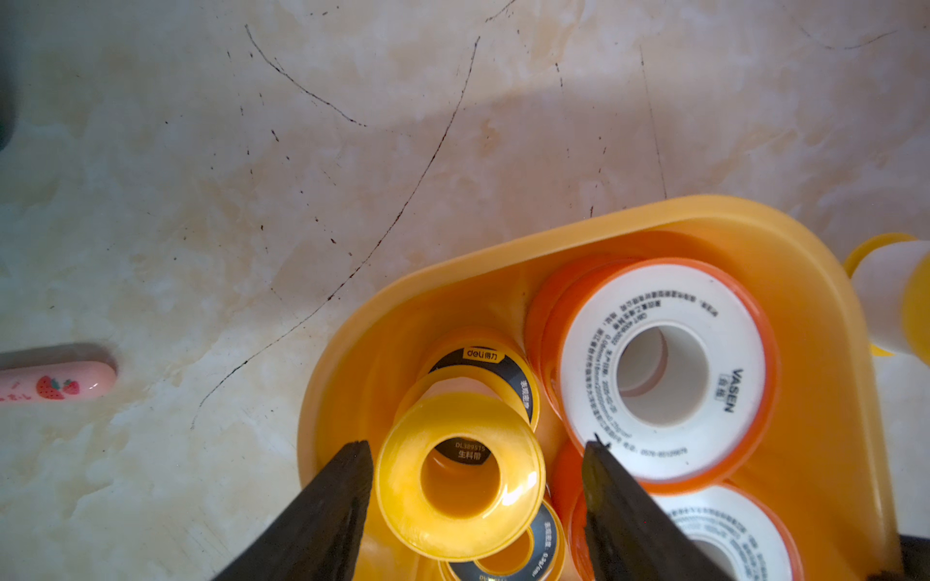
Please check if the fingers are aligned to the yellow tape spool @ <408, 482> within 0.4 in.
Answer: no
